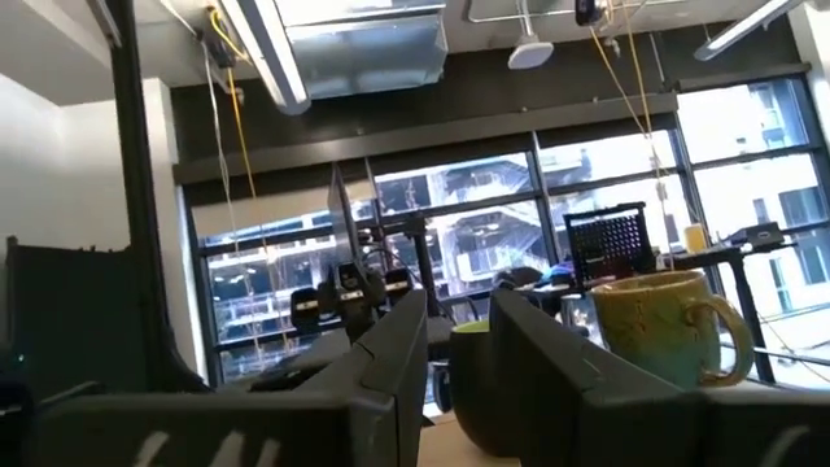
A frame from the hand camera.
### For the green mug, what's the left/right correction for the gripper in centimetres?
right by 18.8

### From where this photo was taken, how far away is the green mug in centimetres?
35.5

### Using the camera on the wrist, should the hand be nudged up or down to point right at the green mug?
down

